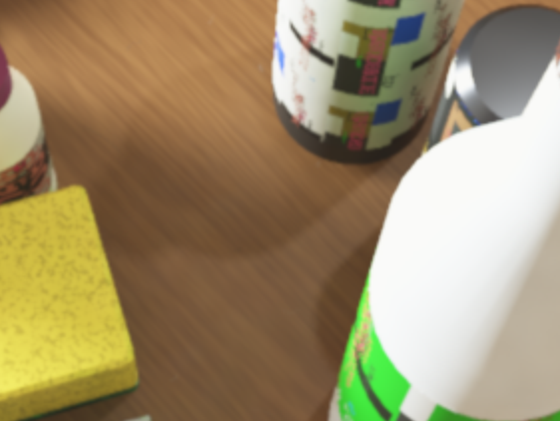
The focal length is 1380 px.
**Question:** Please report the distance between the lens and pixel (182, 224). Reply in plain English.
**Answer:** Depth: 22.4 inches.

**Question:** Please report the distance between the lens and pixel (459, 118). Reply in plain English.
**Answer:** Depth: 18.1 inches.

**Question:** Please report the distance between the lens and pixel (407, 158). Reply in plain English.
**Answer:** Depth: 23.1 inches.

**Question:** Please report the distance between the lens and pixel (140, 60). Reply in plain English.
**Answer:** Depth: 23.6 inches.

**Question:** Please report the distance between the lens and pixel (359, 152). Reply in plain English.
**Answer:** Depth: 22.6 inches.

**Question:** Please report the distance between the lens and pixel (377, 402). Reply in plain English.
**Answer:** Depth: 17.0 inches.

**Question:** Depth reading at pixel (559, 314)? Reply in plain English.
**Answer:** Maybe 13.2 inches.

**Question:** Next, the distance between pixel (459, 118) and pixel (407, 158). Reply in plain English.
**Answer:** Around 5.0 inches, point to point.

